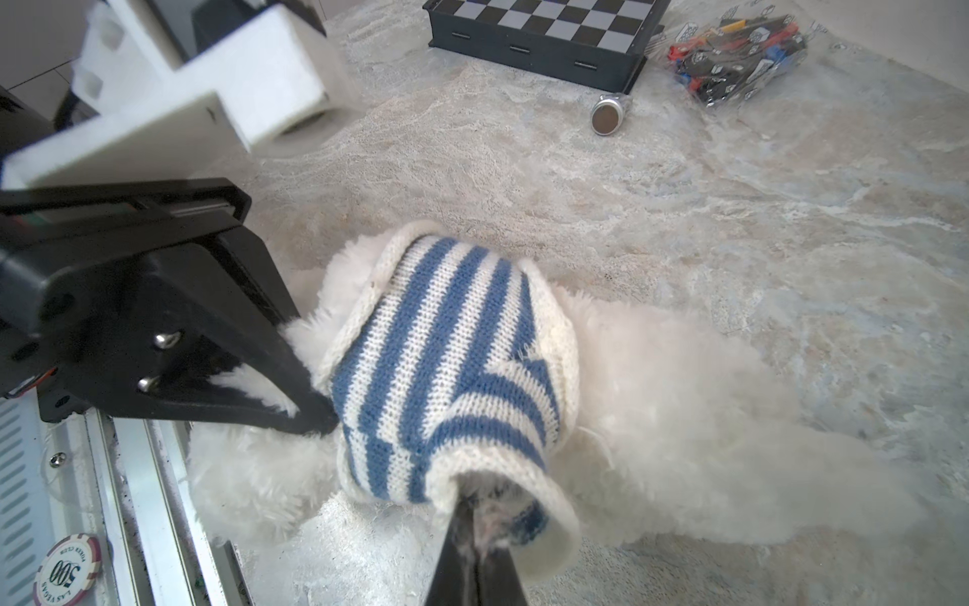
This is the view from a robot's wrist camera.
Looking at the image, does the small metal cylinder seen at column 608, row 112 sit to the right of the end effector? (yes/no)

yes

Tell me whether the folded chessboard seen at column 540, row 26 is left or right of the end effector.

right

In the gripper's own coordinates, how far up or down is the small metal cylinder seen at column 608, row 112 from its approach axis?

0.110 m up

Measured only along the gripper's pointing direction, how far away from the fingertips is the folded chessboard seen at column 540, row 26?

around 0.387 m

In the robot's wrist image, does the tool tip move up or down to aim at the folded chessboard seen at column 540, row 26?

up

